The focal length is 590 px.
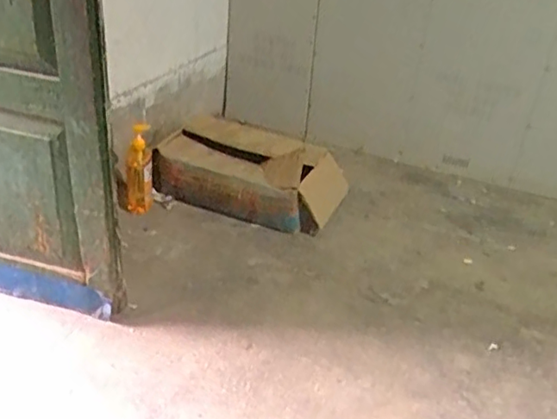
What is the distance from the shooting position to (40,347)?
130.8 centimetres

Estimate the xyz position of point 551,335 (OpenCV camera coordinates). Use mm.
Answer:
(650, 301, 1398)

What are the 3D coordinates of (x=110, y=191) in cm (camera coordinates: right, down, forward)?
(-33.7, -3.6, 118.5)

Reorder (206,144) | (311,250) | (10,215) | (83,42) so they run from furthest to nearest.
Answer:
(206,144), (311,250), (10,215), (83,42)

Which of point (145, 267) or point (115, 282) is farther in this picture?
point (145, 267)

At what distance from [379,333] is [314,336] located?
0.179 m

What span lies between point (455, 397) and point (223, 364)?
493mm

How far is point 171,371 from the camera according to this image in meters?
1.240

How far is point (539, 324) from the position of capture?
142.7 centimetres

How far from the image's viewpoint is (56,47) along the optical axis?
1035mm

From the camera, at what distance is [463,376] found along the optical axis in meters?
1.298

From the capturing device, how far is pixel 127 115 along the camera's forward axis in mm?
1643

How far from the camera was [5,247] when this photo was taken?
52.00 inches

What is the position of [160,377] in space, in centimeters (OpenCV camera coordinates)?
(-24.1, 34.4, 120.8)

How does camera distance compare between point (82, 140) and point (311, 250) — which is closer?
point (82, 140)

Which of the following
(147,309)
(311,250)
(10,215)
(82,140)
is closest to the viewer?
(82,140)

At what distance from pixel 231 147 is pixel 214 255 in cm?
43.1

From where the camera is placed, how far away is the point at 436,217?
1.998 meters

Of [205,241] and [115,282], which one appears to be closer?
[115,282]

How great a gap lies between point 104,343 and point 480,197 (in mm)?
1357

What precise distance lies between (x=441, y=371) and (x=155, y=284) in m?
0.720

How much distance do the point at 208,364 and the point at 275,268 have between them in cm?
37.3

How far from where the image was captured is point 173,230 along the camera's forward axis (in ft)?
5.553
